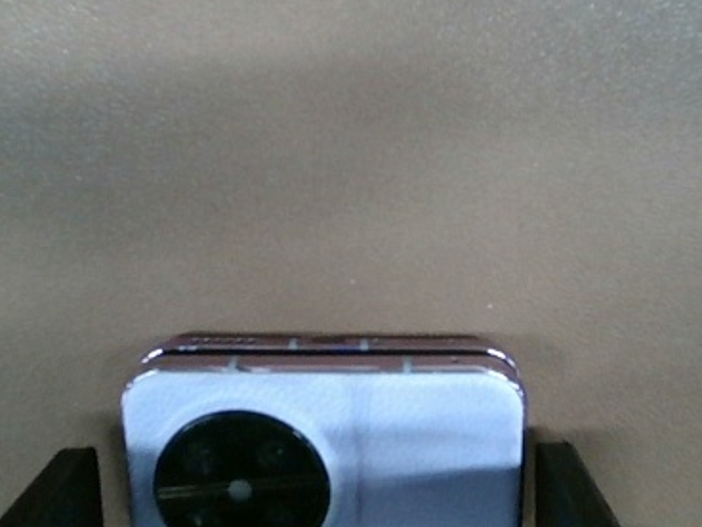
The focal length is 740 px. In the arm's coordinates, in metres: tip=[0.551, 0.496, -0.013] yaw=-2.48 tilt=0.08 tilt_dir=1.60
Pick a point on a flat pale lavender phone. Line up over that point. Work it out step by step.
Flat pale lavender phone: pixel (327, 491)
Going straight down, the gripper lands at: (318, 457)
Offset right in the image ≈ 0.005 m
Offset up in the image ≈ 0.013 m (measured parallel to the ground, though from here the point appears below the landing spot)
Image right, in the arm's axes = (cos(yaw), sin(yaw)) = (cos(-2.48), sin(-2.48)) = (-0.789, -0.614)
Image up, in the arm's axes = (-sin(yaw), cos(yaw)) = (0.614, -0.789)
Move = offset right · image right + offset up · image up = 0.005 · (-0.789, -0.614) + 0.013 · (0.614, -0.789) = (0.004, -0.013) m
Target = tip + move = (0.551, 0.496) + (0.004, -0.013) = (0.555, 0.483) m
Length of the move = √(0.004² + (-0.013)²) = 0.014 m
Lined up already (within 0.02 m)? 0.014 < 0.02, so yes
